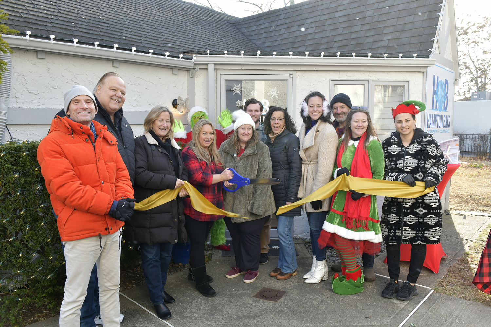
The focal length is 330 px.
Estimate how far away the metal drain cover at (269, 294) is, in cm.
377.5
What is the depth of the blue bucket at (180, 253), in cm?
395.7
